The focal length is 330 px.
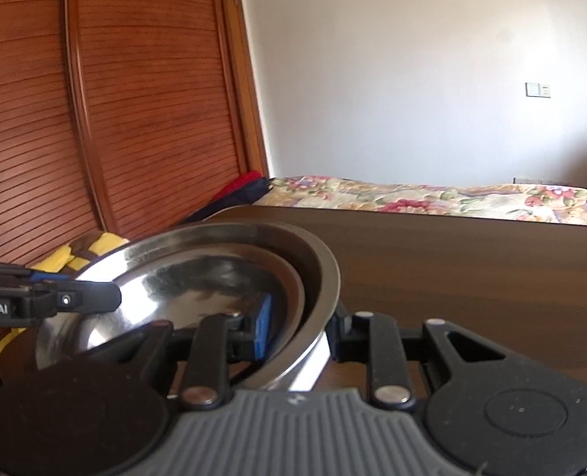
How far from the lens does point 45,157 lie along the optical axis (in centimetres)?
71.2

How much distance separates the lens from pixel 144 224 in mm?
1026

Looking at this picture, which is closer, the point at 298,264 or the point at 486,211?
the point at 298,264

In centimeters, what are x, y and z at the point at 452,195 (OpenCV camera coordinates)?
(63.6, -16.5, 120.1)

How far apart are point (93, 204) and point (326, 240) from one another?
81.2 centimetres

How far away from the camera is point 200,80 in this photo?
3.797 ft

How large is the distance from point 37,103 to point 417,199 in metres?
1.355

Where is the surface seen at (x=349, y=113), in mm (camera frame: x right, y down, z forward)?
(376, -835, 2085)

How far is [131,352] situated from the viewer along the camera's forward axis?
76 millimetres

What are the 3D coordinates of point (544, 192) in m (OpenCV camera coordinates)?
(1.002, -0.170, 1.026)

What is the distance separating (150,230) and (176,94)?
0.503 m

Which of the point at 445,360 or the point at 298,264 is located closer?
the point at 445,360

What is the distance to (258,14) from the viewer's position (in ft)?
6.709

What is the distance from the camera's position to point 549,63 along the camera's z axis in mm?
1292

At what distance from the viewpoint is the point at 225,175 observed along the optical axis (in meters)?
1.360

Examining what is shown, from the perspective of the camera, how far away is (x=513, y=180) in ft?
5.656

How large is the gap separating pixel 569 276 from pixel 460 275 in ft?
0.406

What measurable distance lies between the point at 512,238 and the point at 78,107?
1053 mm

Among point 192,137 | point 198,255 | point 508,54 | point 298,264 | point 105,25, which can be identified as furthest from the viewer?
point 508,54

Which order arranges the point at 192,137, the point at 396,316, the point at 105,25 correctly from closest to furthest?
the point at 396,316 → the point at 105,25 → the point at 192,137

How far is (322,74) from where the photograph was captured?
6.717 feet

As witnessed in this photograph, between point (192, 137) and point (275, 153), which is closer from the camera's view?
point (192, 137)

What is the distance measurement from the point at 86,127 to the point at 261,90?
1.769 m
